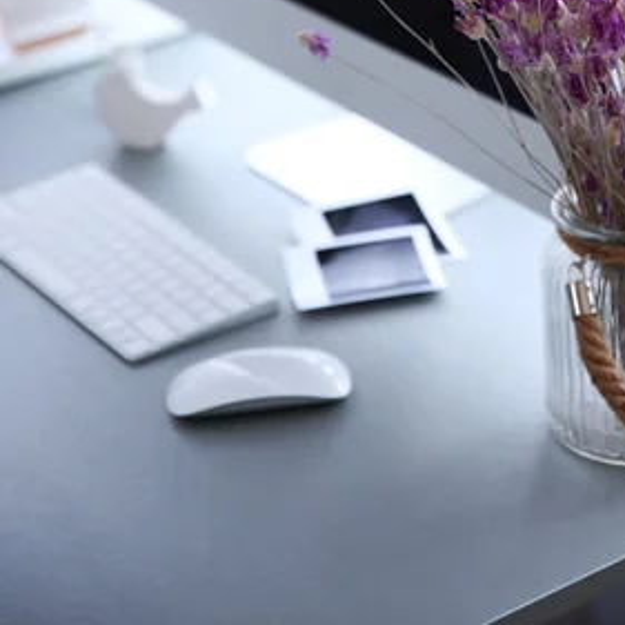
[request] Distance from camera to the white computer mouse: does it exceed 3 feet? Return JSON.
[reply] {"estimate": true}
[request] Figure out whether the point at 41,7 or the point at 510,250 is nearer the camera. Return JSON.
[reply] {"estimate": "point at 510,250"}
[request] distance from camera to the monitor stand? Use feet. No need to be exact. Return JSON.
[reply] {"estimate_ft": 7}
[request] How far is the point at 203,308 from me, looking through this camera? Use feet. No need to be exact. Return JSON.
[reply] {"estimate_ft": 6}
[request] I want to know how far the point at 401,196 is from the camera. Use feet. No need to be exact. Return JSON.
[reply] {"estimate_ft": 7}
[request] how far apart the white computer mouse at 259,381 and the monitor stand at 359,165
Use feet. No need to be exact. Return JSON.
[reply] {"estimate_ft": 1}
